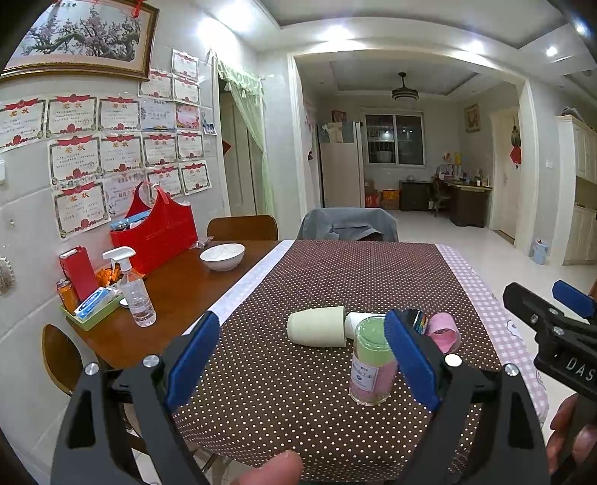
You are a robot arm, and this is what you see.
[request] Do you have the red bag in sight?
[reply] Yes.
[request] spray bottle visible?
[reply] Yes.
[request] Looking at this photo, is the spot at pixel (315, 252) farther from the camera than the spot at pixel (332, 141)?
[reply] No.
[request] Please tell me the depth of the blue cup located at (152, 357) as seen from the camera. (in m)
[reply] Can't see any blue cup.
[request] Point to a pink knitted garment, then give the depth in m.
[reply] Not found.
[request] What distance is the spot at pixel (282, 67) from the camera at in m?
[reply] 2.105
